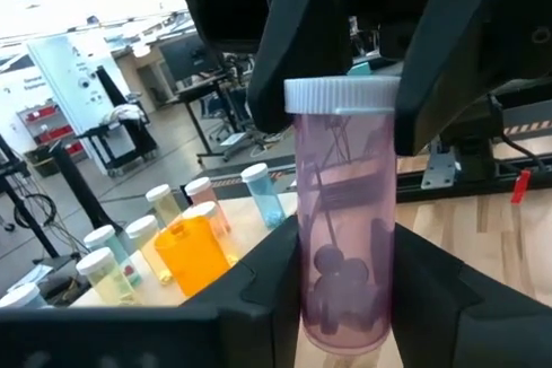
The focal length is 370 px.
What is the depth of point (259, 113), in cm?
7.7
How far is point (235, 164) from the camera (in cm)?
388.6
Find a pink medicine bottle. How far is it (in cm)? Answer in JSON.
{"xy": [344, 210], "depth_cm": 7.7}
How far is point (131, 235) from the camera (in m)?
0.319
